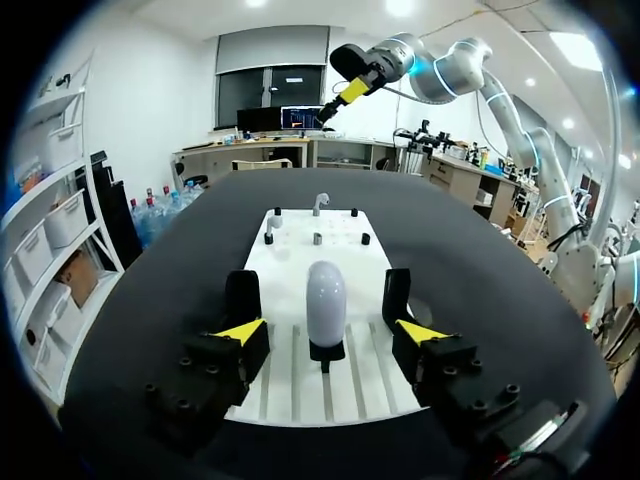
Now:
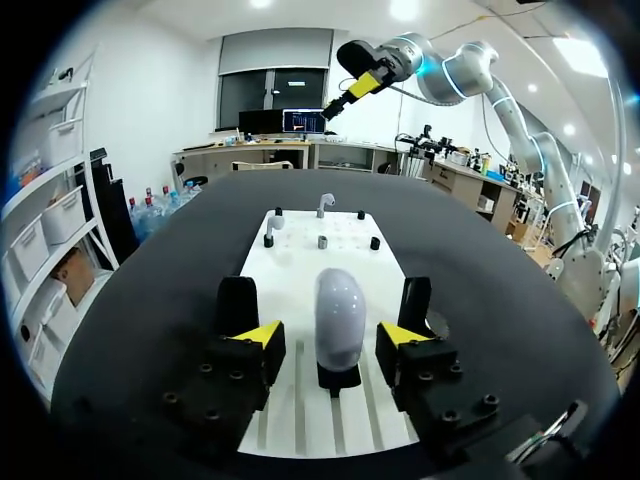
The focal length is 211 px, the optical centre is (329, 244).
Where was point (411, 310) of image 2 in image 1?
[392, 298]
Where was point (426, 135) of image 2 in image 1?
[424, 130]
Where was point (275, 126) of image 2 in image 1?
[273, 123]
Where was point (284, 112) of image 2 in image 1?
[282, 109]
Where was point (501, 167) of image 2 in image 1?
[500, 161]
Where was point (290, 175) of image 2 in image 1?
[289, 174]
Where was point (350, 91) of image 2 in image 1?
[341, 96]
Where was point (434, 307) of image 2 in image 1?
[420, 297]
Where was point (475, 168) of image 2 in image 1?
[473, 162]
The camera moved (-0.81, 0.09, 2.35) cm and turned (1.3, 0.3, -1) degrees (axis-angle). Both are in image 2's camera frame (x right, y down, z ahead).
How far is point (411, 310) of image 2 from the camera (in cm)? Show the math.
Same point in image 1: (392, 298)
Lens distortion: too large to triangulate
Estimated depth ~ 13.1 cm
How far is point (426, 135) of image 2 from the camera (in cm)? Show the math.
Same point in image 1: (424, 130)
Lens distortion: too large to triangulate
Estimated depth ~ 187.3 cm
